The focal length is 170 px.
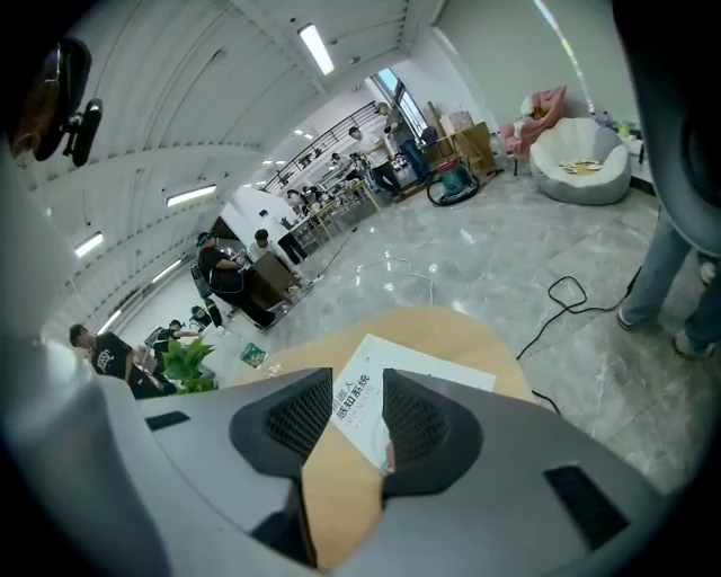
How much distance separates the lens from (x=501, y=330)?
595 millimetres

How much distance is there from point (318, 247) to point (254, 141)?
2773 mm

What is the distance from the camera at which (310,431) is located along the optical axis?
8.3 cm

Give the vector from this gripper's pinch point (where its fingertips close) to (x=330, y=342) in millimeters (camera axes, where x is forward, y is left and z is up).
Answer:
(347, 69, -100)

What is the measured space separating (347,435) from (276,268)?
7.836 feet

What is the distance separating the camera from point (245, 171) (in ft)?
10.470

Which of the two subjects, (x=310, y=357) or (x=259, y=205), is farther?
(x=259, y=205)

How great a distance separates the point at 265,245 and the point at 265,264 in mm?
496

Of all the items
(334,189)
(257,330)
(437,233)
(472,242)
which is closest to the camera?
(472,242)

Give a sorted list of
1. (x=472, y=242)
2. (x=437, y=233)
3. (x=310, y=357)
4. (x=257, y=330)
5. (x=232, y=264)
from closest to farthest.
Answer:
(x=310, y=357)
(x=472, y=242)
(x=437, y=233)
(x=232, y=264)
(x=257, y=330)

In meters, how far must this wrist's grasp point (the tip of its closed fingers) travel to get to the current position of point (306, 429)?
0.046

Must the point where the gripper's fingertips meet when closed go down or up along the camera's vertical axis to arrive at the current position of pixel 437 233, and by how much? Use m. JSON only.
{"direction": "up", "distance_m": 0.541}

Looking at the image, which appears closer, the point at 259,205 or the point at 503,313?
the point at 503,313

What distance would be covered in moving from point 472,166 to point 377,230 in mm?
1661

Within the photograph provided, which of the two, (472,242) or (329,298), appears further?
(329,298)

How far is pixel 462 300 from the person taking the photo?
832 mm

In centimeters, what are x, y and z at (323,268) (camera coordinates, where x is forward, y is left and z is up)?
(256.6, 52.3, 26.9)

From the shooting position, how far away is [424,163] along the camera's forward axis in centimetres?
263.7

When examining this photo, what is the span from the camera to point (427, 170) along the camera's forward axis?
2715mm

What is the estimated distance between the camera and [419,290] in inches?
42.86

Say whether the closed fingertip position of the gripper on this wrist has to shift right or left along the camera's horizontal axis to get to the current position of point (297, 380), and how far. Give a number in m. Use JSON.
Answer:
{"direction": "left", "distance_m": 0.028}

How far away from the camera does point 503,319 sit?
2.044ft

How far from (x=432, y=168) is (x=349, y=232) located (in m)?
2.125

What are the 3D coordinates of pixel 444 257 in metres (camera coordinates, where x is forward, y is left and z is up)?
(1.171, -0.635, 0.213)

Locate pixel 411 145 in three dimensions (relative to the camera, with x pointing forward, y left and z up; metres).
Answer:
(2.422, -0.937, 2.459)

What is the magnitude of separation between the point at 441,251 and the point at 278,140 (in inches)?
169.29

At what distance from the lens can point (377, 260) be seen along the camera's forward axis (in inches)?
68.91
